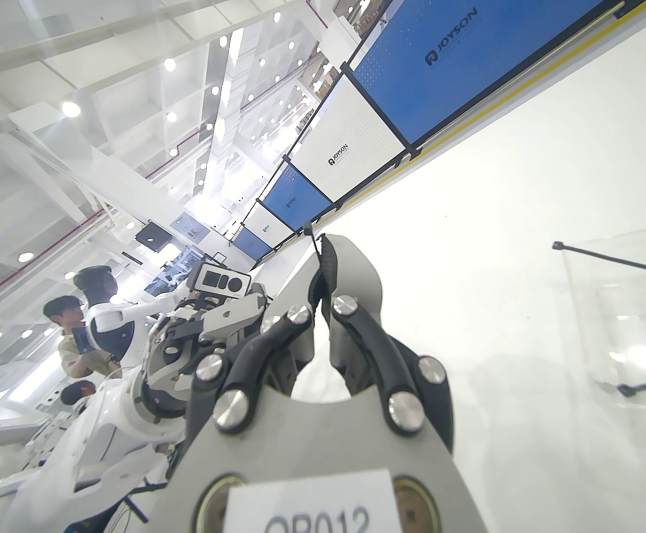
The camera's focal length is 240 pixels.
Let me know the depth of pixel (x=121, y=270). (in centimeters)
617.3 centimeters
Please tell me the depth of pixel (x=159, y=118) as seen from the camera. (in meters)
6.031 meters
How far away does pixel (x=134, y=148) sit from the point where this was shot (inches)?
234.9 inches
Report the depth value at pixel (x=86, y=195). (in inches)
235.0 inches
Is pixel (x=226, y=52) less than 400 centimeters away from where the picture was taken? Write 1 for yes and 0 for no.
0
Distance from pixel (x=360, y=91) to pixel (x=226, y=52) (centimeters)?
653.8 centimeters
